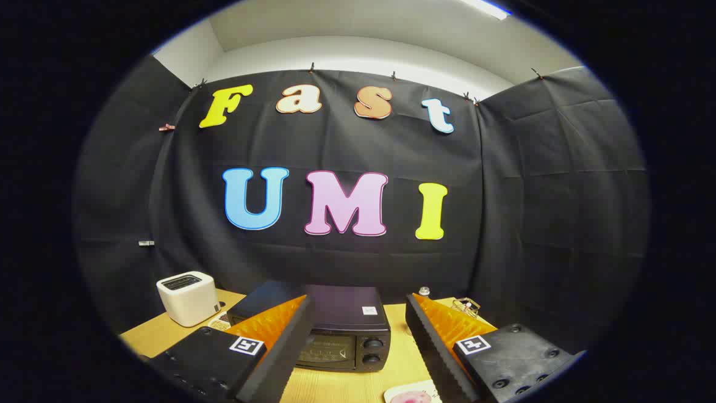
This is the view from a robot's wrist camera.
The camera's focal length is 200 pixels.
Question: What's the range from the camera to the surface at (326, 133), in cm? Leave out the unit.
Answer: 89.1

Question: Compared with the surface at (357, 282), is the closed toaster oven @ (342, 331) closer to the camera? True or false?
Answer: true

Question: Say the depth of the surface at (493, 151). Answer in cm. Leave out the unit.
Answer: 94.7

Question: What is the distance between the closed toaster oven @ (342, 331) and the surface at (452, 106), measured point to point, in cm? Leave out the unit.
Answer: 136.9

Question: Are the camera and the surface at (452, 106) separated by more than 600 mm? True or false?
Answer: true

